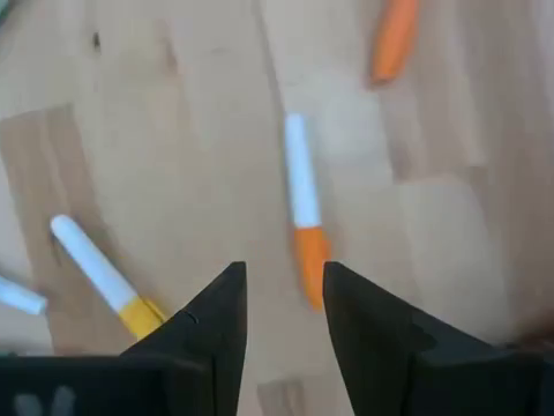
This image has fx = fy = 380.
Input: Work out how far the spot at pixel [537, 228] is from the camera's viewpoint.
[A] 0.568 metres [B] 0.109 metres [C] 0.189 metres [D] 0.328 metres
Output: C
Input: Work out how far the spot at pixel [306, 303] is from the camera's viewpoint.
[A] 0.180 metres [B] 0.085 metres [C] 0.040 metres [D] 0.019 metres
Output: A
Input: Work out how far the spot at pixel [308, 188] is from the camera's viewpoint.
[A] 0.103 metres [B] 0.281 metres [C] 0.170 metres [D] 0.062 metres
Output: C
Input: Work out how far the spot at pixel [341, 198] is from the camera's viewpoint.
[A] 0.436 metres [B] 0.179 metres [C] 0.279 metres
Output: B
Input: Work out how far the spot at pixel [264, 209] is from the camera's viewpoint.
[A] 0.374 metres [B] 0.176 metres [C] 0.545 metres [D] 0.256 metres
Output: B
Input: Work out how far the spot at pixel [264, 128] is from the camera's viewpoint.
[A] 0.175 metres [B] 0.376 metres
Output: A
